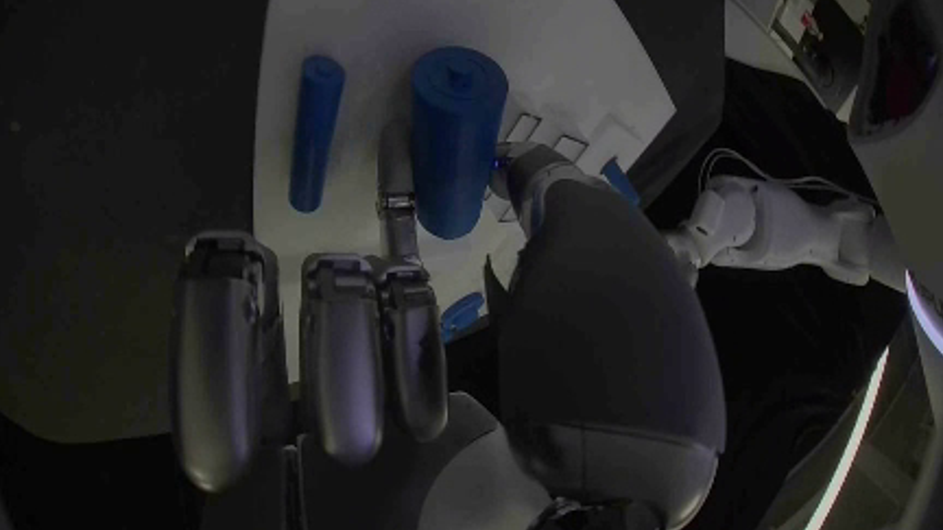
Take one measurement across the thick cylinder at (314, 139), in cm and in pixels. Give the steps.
Physical size ≈ 5.1 cm
Edges: (305, 212), (325, 56)
Apparent size = √((325 - 305)² + (212 - 56)²) = 157 px
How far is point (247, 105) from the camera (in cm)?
8.8
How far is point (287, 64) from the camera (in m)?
0.084
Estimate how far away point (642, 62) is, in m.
0.169
